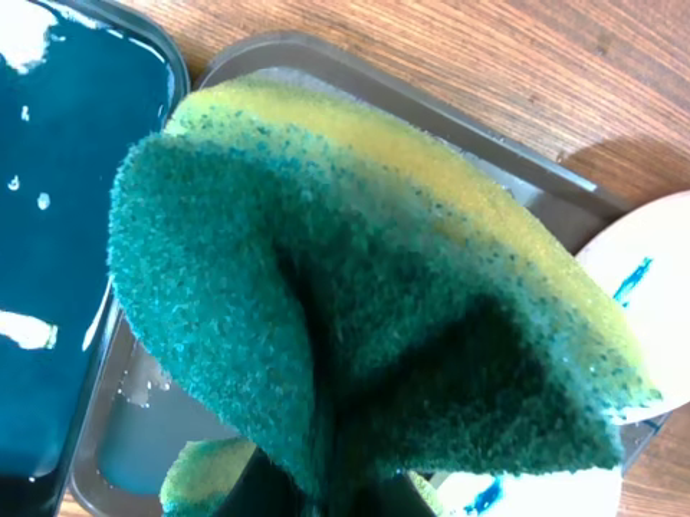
camera to pixel (x=463, y=43) distance pls
23.8 cm

Which of pixel (x=361, y=333) and pixel (x=97, y=424) is at the greater distance from the camera?
pixel (x=97, y=424)

Which object, pixel (x=293, y=437) or pixel (x=577, y=29), has more distance to the camera?
pixel (x=577, y=29)

At what distance from the camera does pixel (x=168, y=217) appear?
6.9 cm

Camera distance of pixel (x=23, y=158)?
20.4 cm

